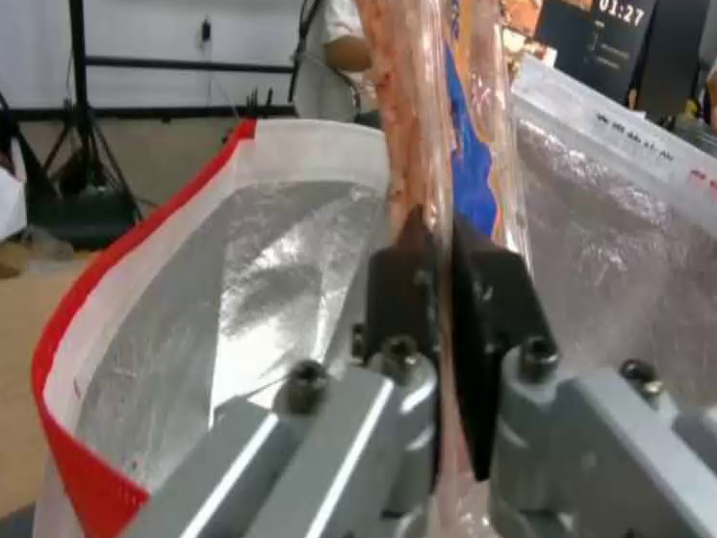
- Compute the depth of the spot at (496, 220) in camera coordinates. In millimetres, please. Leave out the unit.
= 151
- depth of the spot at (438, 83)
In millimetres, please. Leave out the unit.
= 130
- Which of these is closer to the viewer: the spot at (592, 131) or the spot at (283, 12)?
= spot at (592, 131)
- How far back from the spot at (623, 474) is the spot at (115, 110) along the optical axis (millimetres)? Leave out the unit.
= 2556
